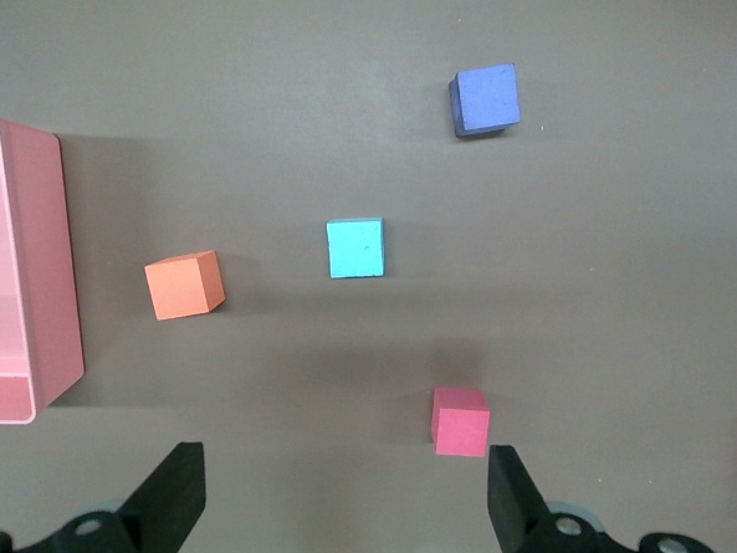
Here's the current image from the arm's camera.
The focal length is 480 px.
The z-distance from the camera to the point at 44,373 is 532 millimetres.
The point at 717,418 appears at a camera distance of 607 millimetres.
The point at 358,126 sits 552 millimetres from the camera.
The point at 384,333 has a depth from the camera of 598 millimetres.
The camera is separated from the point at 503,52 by 532 millimetres.
